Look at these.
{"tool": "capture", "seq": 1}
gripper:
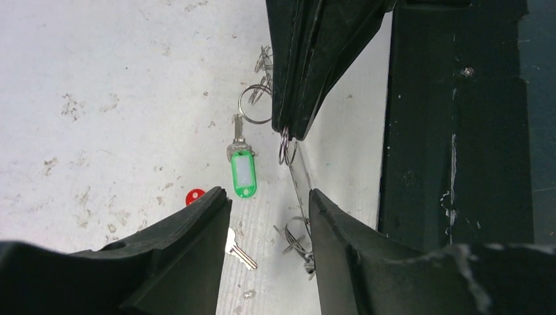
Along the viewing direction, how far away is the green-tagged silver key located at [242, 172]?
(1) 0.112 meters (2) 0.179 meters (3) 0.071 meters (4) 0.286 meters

4

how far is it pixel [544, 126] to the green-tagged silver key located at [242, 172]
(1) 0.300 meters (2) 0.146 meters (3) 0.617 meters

1

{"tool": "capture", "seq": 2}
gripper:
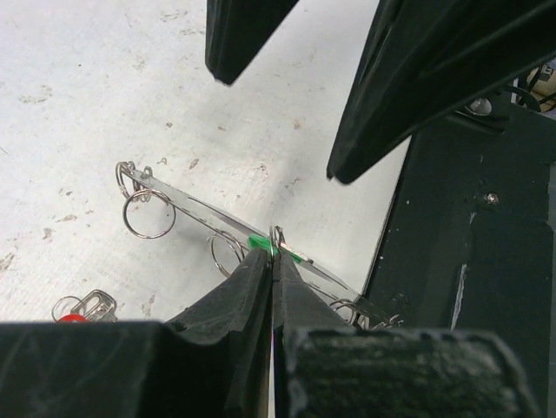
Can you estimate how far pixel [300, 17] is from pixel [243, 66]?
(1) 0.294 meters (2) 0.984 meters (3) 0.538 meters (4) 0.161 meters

1

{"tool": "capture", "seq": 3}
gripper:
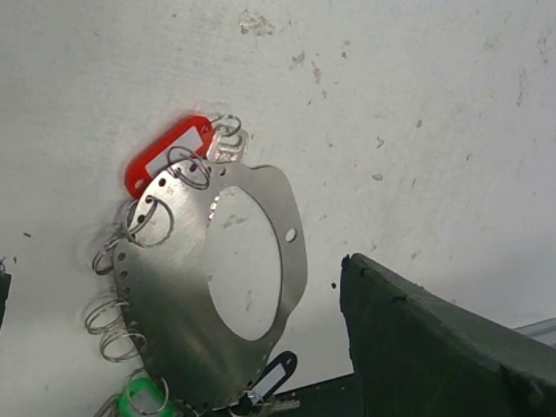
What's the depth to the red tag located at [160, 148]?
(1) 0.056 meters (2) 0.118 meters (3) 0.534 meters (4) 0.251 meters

4

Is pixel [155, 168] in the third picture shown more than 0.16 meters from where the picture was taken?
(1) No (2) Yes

2

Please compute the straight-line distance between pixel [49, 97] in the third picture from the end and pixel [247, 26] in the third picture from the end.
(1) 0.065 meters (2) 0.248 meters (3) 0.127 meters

2

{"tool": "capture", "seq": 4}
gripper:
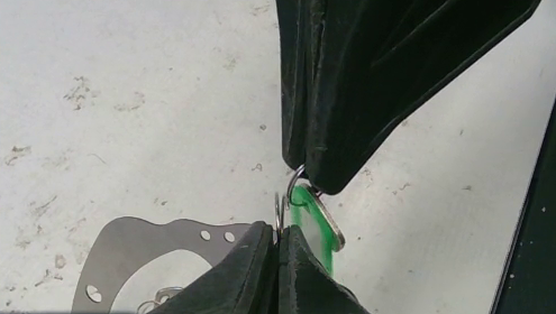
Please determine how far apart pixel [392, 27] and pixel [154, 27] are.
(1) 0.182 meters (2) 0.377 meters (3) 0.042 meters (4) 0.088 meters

2

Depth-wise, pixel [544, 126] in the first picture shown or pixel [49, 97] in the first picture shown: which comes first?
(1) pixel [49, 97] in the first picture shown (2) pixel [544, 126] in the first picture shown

2

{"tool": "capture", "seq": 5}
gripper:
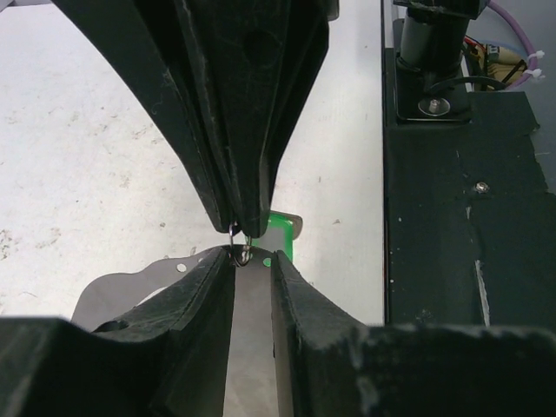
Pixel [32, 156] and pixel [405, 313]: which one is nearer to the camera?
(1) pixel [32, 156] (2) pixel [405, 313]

2

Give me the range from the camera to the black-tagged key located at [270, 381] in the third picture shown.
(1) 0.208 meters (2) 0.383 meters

2

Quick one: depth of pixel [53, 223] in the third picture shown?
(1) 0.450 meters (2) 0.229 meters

2

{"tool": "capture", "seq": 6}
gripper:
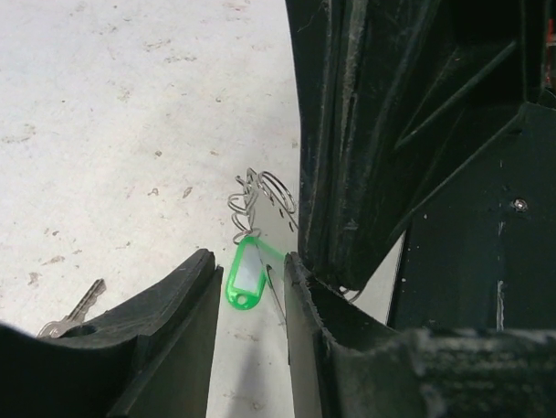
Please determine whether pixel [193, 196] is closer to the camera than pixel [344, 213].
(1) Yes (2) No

2

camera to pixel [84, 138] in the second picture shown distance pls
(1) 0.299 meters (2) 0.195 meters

1

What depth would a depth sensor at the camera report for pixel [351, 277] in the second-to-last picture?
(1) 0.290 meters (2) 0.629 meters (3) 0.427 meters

1

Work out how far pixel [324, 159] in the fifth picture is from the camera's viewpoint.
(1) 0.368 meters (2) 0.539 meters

1

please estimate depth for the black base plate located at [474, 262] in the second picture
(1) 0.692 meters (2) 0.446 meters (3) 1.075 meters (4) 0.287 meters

4

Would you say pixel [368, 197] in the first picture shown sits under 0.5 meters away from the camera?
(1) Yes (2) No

1

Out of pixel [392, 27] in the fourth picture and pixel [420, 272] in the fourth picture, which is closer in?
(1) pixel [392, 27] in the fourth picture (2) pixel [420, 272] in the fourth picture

1

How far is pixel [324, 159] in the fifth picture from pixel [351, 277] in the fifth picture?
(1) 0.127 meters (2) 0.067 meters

1

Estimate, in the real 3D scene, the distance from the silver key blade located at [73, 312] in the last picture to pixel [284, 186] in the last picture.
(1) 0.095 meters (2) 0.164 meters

2

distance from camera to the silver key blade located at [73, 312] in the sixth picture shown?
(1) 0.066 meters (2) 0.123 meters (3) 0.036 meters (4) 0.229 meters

4

